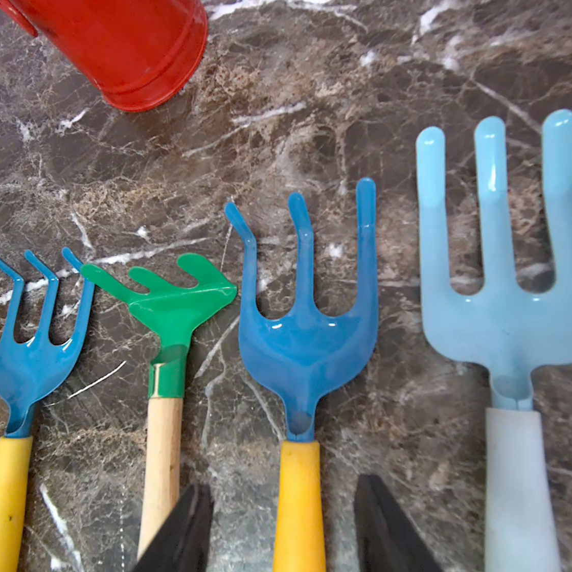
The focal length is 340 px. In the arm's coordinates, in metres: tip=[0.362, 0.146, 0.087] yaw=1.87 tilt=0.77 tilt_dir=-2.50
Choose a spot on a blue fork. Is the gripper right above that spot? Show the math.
Blue fork: pixel (33, 365)
Spot straight below the gripper: (333, 463)
Offset right in the image: about -0.190 m
Offset up in the image: about 0.047 m
Image right, in the arm's axes = (cos(yaw), sin(yaw)) = (cos(1.87), sin(1.87)) = (-0.295, 0.956)
Image up, in the arm's axes = (-sin(yaw), cos(yaw)) = (-0.956, -0.295)
Move = offset right * image right + offset up * image up = -0.190 * (-0.295, 0.956) + 0.047 * (-0.956, -0.295) = (0.011, -0.196) m
New position = tip + move = (0.362, 0.146) + (0.011, -0.196) = (0.373, -0.050) m
Length of the move = sqrt(0.011^2 + (-0.196)^2) = 0.196 m
Lined up (within 0.02 m)? 0.196 >= 0.02, so no
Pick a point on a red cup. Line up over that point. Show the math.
Red cup: pixel (135, 43)
Spot straight below the gripper: (333, 463)
Offset right in the image: about -0.101 m
Offset up in the image: about 0.218 m
Image right, in the arm's axes = (cos(yaw), sin(yaw)) = (cos(1.87), sin(1.87)) = (-0.295, 0.956)
Image up, in the arm's axes = (-sin(yaw), cos(yaw)) = (-0.956, -0.295)
Move = offset right * image right + offset up * image up = -0.101 * (-0.295, 0.956) + 0.218 * (-0.956, -0.295) = (-0.179, -0.161) m
New position = tip + move = (0.362, 0.146) + (-0.179, -0.161) = (0.183, -0.015) m
Length of the move = sqrt((-0.179)^2 + (-0.161)^2) = 0.241 m
Already lined up (within 0.02 m)? 0.241 >= 0.02, so no
